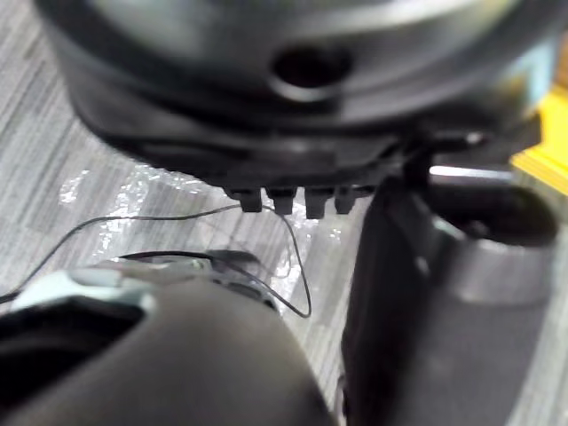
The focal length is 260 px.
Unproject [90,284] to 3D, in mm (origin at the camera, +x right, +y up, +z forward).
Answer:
(-48, -13, 61)

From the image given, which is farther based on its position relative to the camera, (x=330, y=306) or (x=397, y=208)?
(x=330, y=306)

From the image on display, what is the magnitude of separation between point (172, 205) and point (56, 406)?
655mm

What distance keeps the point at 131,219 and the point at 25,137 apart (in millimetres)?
308

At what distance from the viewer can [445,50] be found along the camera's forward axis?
3.9 centimetres

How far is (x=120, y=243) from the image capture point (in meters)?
0.628

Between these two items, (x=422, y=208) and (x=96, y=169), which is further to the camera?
(x=96, y=169)

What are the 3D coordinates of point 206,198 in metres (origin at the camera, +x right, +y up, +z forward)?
(-0.220, 0.069, 0.648)

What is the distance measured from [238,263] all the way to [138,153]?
0.630 m

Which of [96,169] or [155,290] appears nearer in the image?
[155,290]

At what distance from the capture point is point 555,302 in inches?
31.48

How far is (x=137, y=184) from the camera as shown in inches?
24.77

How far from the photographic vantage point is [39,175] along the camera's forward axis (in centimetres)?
61.0

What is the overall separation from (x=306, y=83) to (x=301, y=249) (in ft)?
2.165

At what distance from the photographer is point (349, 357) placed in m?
0.065

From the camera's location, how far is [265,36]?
1.51 inches

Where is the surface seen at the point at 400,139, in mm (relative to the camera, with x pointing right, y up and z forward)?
(19, 16, 48)

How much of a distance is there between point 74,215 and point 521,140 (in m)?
0.797

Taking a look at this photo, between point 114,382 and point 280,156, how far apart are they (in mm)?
45

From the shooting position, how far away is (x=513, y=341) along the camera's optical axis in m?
0.045

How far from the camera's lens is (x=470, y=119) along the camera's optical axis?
46mm
